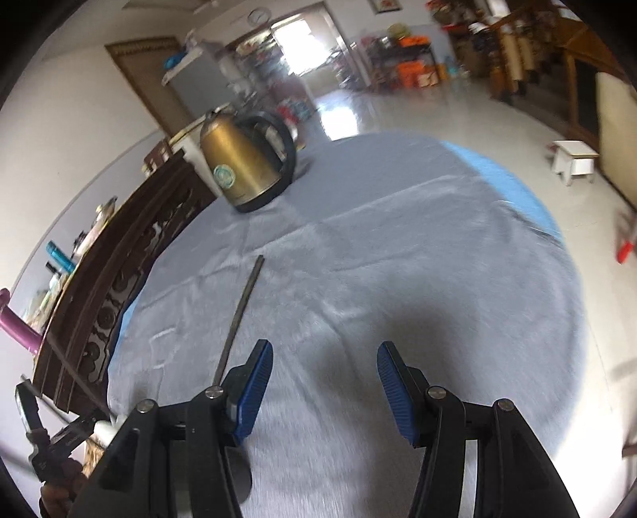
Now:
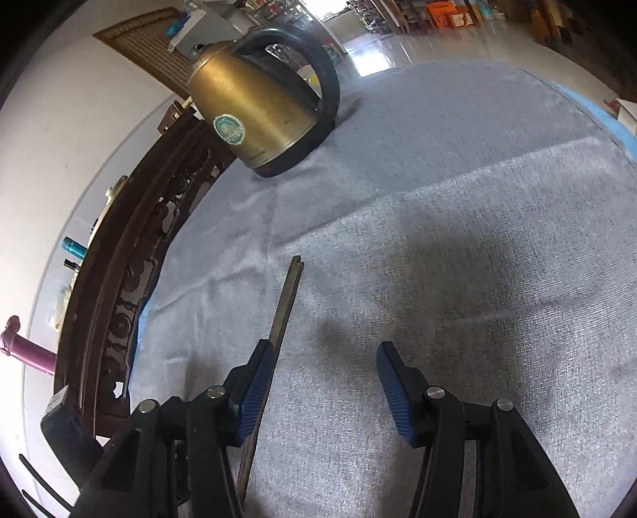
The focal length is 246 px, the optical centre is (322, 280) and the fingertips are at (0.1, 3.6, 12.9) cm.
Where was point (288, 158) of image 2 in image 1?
[259, 201]
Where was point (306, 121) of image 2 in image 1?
[273, 178]
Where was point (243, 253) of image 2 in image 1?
[225, 258]
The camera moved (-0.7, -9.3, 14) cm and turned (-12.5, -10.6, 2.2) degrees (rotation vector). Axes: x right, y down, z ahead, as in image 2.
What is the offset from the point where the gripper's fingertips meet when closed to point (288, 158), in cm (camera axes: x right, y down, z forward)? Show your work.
Same point in image 1: (259, 201)
Lens distortion: too large to triangulate
Depth ~ 28.3 cm
Right of the camera ~ -4.3 cm
Down from the camera ~ -15.6 cm
From the fingertips = (right, down, depth) - fingertips = (-4.3, -15.6, 28.3) - (0.1, 3.6, 12.9) = (-4.4, -19.2, 15.4) cm
If I closed now, would that point be between the fingertips? no
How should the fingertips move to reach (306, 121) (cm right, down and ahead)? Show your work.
Same point in image 1: (273, 178)
Lens distortion: too large to triangulate
Depth ~ 25.5 cm
Right of the camera ~ -2.0 cm
Down from the camera ~ -19.5 cm
From the fingertips = (right, down, depth) - fingertips = (-2.0, -19.5, 25.5) - (0.1, 3.6, 12.9) = (-2.1, -23.1, 12.6) cm
If I closed now, would that point be between the fingertips? no
